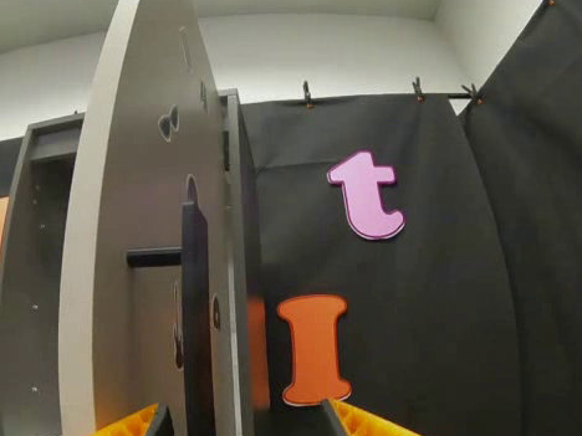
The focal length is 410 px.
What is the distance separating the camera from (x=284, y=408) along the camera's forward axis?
0.697 meters

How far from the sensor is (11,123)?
1.364 m

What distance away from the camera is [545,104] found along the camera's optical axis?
2.410 ft

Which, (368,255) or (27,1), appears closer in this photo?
(368,255)

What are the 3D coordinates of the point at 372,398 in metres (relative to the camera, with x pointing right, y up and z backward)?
(0.173, -0.405, -0.715)

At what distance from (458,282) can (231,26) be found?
1632mm

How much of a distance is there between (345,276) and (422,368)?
276 millimetres

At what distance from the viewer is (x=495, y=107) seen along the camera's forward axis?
3.059ft

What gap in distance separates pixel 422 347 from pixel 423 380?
80 mm

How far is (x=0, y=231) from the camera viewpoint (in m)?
0.884

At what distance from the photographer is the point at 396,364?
74.4 centimetres

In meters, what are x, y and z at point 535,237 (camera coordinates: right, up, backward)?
(0.552, -0.047, -0.777)

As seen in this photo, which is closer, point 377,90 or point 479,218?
point 479,218

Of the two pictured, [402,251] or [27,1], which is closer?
[402,251]

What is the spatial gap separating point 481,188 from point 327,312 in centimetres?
50.0

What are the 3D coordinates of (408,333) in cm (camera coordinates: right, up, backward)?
(24.8, -26.7, -76.9)

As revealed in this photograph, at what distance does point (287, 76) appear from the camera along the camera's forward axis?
1.579 m

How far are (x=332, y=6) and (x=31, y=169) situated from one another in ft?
6.008

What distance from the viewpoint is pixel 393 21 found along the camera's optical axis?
182.0 centimetres

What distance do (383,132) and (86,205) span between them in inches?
36.57

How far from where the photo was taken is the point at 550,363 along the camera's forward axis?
669 mm
